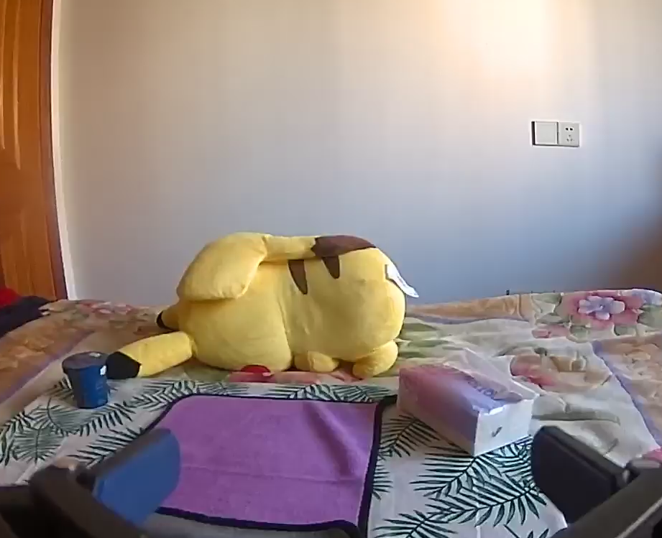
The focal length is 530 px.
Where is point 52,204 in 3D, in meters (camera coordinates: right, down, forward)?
(-1.107, -0.271, 1.908)

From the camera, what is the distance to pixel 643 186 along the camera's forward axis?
1.609 m

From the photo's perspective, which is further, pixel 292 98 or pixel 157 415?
pixel 292 98

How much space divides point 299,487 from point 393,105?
4.836 feet

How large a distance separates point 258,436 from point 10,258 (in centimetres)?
155.4

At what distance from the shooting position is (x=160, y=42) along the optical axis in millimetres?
1792

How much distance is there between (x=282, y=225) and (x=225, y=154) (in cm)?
32.7

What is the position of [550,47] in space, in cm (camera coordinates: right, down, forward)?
(72.9, -76.5, 159.1)

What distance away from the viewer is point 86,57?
6.039ft

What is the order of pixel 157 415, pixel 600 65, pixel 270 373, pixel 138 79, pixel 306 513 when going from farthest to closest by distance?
pixel 138 79
pixel 600 65
pixel 270 373
pixel 157 415
pixel 306 513

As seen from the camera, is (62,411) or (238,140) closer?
(62,411)

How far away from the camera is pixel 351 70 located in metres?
1.720

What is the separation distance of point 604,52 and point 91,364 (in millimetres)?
1777

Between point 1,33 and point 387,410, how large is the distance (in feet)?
6.160

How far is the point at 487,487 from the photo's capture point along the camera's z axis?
46.7 centimetres

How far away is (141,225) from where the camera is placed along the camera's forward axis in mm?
1942

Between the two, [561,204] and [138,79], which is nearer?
[561,204]

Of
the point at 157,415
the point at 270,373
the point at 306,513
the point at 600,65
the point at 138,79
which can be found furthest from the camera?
the point at 138,79

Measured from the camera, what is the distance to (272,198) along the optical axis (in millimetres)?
1847

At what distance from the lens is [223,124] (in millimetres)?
1819

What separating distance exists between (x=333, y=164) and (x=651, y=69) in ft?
3.893

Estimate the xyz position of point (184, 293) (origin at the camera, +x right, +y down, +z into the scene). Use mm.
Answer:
(-230, 36, 815)

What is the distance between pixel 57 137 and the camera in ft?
6.259
